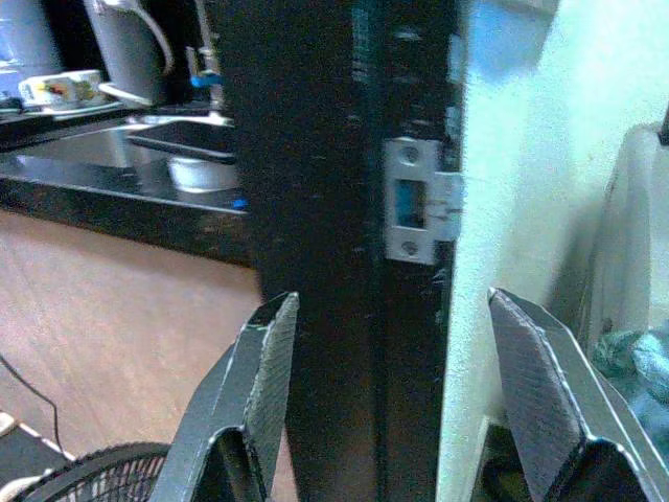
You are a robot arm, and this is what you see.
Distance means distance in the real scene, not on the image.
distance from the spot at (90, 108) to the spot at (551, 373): 113.5 centimeters
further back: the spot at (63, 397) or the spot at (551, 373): the spot at (63, 397)
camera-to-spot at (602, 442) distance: 6.3 centimeters
